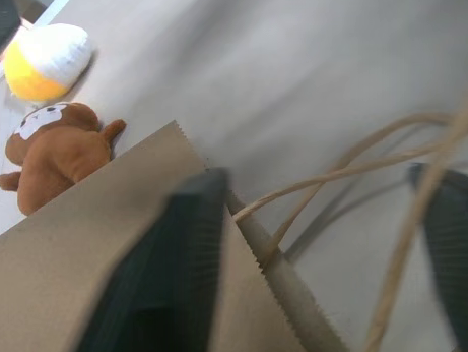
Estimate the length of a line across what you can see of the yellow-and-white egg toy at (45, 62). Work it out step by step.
Physical size ~ 9.0 cm
Edge pixels: (4, 70), (92, 55)
Apparent size = sqrt((92 - 4)**2 + (70 - 55)**2) = 89 px
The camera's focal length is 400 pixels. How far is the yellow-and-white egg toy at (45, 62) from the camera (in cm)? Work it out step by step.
Distance from the camera = focal length * physical size / apparent size = 400 * 9.0 / 89 = 40.4 cm
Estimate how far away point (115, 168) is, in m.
0.185
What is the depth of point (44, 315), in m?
0.150
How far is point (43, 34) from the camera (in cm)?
39.5
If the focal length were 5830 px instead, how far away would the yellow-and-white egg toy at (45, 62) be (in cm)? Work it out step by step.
Distance from the camera = focal length * physical size / apparent size = 5830 * 9.0 / 89 = 589.6 cm
